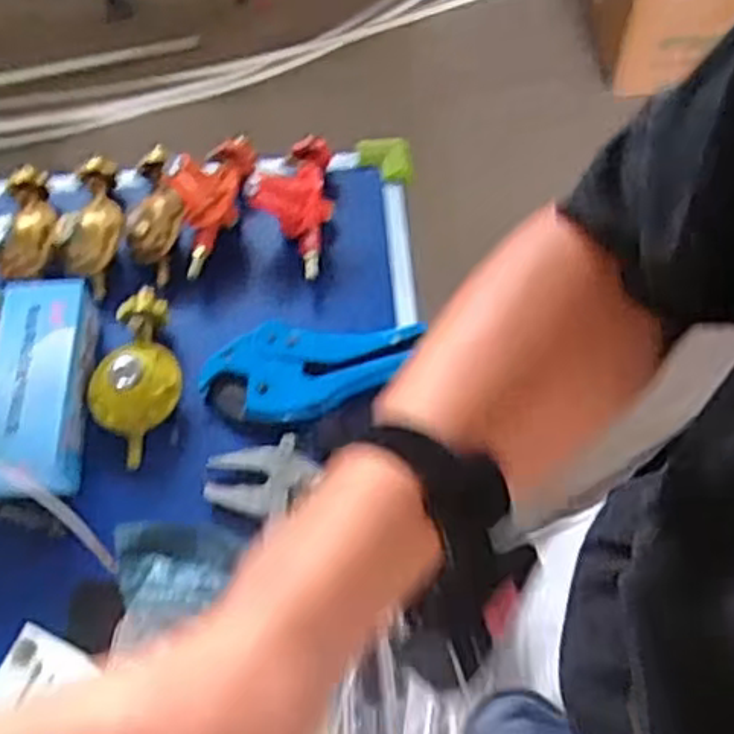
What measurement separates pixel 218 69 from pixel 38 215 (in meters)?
1.077

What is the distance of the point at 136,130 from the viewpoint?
75.19 inches

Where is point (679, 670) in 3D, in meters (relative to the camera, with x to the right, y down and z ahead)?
(0.135, 0.131, 0.422)

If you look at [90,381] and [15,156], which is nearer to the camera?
[90,381]

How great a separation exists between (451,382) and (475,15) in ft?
5.536

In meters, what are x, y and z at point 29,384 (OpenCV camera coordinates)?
(-0.289, 0.013, 0.773)

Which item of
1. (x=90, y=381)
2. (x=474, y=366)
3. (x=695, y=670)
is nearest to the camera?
(x=474, y=366)

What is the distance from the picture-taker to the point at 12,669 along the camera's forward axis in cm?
69.7

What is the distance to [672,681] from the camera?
43.4 centimetres

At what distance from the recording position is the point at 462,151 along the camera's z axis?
7.062ft

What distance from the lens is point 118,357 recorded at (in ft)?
2.600

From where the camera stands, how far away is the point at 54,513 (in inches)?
30.18

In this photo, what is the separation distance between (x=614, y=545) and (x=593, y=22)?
5.514ft

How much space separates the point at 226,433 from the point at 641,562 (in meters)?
0.437

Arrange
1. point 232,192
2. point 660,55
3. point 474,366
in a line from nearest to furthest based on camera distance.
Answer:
1. point 474,366
2. point 232,192
3. point 660,55

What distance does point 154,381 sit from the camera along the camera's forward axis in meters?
0.796

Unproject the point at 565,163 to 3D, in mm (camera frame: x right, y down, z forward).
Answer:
(482, -503, 2243)

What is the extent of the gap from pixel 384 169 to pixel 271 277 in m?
0.171

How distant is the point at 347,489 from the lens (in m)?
0.329

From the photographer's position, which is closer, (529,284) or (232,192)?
(529,284)

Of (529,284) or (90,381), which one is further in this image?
(90,381)

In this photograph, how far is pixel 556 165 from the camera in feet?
7.370

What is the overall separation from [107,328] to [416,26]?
1.225 m
